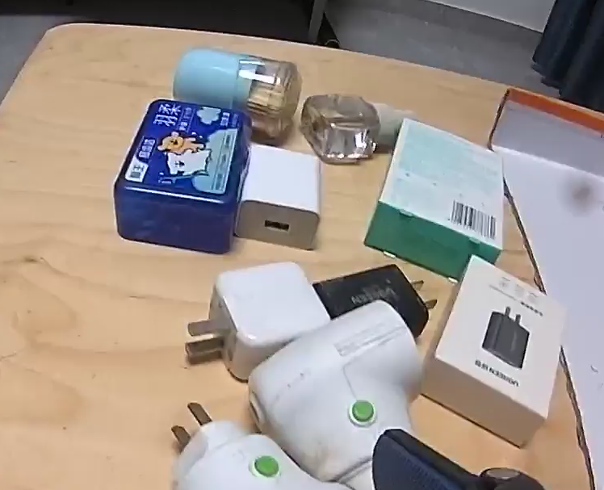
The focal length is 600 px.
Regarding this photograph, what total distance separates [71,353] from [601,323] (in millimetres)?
281

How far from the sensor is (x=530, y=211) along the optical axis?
37.6 centimetres

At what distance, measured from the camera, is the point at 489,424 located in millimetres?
238

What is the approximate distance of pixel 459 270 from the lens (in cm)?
29.9

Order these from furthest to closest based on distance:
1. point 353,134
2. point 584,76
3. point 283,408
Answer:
point 584,76 → point 353,134 → point 283,408

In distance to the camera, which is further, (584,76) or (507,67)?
(507,67)

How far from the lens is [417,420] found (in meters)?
0.239

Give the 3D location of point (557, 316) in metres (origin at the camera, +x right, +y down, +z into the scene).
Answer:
(0.123, 0.030, 0.267)

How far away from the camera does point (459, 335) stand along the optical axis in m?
0.242

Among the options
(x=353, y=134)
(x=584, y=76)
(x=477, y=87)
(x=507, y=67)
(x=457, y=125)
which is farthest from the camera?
(x=507, y=67)

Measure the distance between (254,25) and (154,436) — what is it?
1318 mm

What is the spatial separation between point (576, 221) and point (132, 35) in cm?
35.8

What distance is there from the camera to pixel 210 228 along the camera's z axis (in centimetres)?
26.8

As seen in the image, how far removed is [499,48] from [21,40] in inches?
51.84

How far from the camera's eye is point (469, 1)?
1.664 m

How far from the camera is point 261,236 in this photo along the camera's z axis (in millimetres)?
288

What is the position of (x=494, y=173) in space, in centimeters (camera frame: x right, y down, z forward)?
(11.3, -4.3, 33.7)

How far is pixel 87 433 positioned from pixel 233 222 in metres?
0.115

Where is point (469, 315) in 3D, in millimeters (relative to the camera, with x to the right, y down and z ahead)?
(73, 29, 252)

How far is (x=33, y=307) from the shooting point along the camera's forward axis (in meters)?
0.243

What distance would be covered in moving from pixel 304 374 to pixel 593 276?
24.1 centimetres

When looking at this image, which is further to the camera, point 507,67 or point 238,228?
point 507,67

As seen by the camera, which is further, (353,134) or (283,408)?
(353,134)
